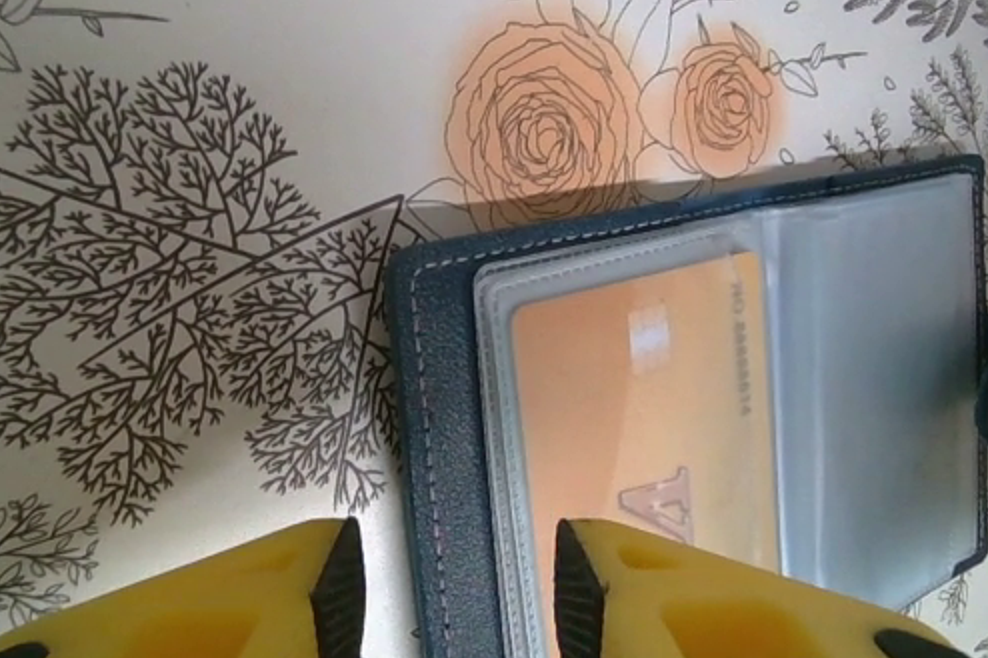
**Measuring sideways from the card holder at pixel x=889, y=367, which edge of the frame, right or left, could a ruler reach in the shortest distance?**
right

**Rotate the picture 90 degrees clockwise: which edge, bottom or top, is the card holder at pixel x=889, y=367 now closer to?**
bottom

